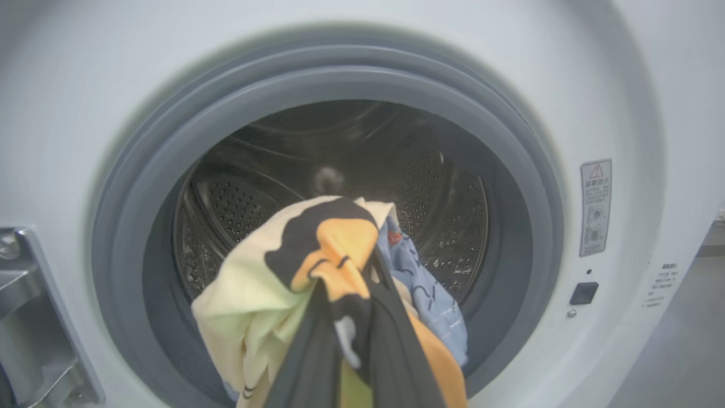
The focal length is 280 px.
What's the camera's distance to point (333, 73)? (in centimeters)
I'd say 13.0 cm.
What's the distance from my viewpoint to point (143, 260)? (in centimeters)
That's 15.2 cm.
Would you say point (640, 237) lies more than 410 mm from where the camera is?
Nope.
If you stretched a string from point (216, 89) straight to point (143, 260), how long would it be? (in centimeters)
Roughly 10.6 cm.
